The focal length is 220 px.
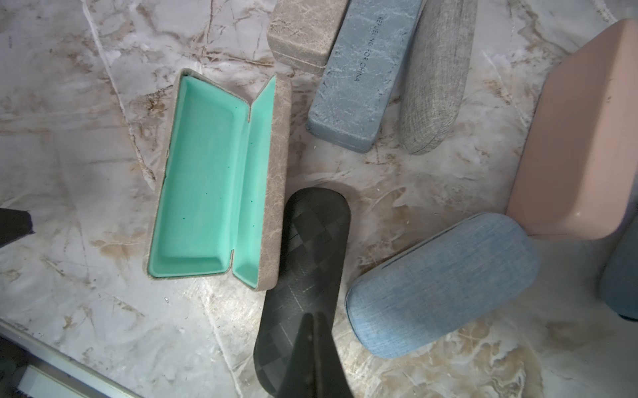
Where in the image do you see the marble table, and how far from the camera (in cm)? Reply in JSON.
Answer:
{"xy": [69, 103], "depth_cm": 25.1}

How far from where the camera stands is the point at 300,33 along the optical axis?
214mm

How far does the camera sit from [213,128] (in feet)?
0.679

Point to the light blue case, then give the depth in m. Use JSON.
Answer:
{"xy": [442, 286], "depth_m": 0.171}

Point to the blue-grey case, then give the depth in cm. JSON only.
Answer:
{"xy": [359, 79], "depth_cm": 20.2}

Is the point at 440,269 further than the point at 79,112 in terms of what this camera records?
No

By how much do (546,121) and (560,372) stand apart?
20.7cm

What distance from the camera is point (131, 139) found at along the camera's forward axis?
24.1cm

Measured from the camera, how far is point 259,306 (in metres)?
0.211

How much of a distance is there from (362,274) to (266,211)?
0.110m

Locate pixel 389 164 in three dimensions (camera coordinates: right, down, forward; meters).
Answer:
(0.076, -0.032, 0.226)

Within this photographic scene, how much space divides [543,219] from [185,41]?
1.242ft

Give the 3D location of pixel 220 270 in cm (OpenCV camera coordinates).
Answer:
(-8.4, 6.1, 20.2)

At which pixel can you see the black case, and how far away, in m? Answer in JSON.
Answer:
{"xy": [310, 241], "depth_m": 0.182}

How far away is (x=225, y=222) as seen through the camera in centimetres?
21.2

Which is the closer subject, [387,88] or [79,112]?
[387,88]

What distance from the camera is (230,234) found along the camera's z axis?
0.689ft

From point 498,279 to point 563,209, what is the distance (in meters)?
0.062

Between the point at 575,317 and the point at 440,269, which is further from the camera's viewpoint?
the point at 575,317

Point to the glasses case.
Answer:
(206, 178)

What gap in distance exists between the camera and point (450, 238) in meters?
0.183

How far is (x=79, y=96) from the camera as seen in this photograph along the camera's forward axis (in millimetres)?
251
